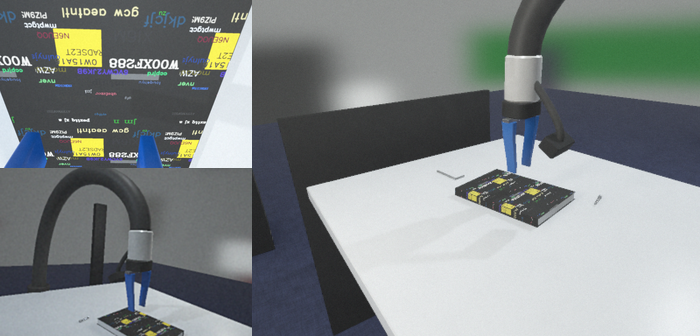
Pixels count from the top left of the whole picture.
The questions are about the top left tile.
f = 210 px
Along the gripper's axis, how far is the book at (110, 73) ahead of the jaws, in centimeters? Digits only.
4.6
